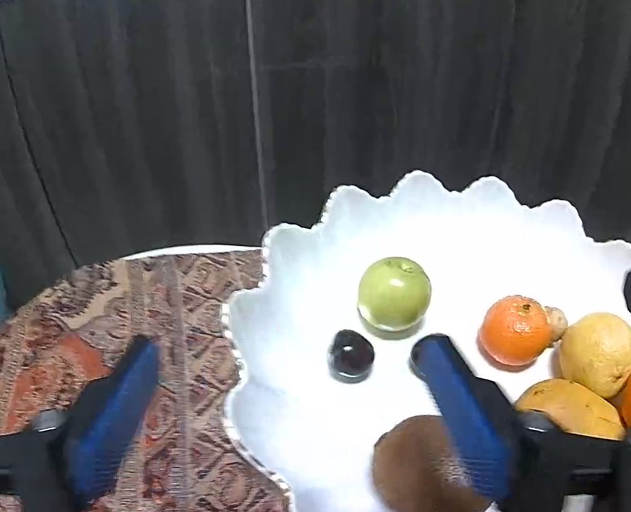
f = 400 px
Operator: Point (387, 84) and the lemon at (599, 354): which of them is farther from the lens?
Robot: point (387, 84)
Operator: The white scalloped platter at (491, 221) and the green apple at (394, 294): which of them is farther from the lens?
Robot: white scalloped platter
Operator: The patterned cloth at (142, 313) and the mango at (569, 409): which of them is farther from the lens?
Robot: patterned cloth
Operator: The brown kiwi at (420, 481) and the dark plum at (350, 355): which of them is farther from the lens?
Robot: dark plum
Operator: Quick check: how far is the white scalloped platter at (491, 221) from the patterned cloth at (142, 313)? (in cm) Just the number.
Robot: 27.3
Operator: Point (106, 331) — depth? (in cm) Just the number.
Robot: 25.7
